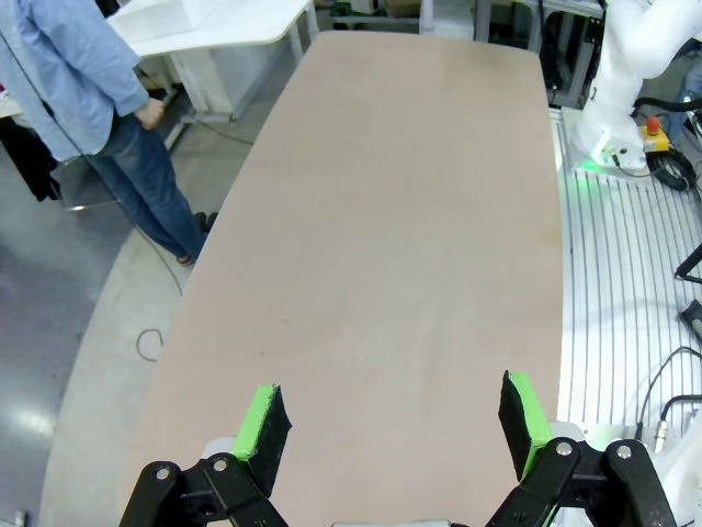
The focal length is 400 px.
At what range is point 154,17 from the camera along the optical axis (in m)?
1.140

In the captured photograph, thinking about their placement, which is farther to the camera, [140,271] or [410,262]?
[140,271]

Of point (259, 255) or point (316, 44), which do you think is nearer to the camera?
point (259, 255)

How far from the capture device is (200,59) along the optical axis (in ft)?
6.793

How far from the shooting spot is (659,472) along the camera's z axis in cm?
42.6

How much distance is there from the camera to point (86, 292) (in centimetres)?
176.3

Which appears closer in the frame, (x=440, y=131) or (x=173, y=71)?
(x=440, y=131)

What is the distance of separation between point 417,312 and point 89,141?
3.391 ft

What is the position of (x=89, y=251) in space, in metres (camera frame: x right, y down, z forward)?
(-1.473, -0.102, 1.889)

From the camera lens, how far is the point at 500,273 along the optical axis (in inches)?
23.16

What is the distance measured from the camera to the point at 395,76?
33.35 inches

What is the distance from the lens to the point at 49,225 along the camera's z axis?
2036 millimetres

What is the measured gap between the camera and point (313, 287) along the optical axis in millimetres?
608

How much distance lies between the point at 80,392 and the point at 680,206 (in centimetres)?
237.5

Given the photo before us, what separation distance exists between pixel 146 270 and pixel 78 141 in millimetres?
957

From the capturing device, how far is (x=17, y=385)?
1517mm

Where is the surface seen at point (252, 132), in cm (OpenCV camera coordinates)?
(-60.2, -83.3, 226.0)

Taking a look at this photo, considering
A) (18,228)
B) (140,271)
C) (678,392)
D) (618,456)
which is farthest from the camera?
(18,228)

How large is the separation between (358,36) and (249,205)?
0.612m

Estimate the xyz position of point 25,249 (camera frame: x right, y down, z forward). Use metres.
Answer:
(-2.131, -0.133, 1.965)

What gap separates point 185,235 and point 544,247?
1352 mm

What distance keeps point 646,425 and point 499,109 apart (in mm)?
700

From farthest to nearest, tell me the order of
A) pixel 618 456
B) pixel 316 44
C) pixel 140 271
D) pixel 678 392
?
pixel 140 271 > pixel 316 44 > pixel 678 392 > pixel 618 456
